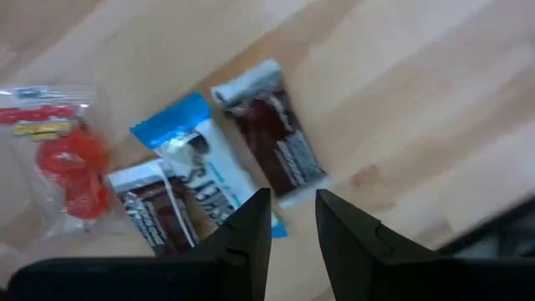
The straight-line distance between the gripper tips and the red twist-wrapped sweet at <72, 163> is 0.10 meters.
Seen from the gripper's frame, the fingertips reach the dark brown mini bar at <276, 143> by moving 0.01 meters left, 0.02 meters up and 0.03 meters forward.
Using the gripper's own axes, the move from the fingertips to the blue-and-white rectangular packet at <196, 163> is 0.04 meters left, 0.01 meters up and 0.02 meters forward.
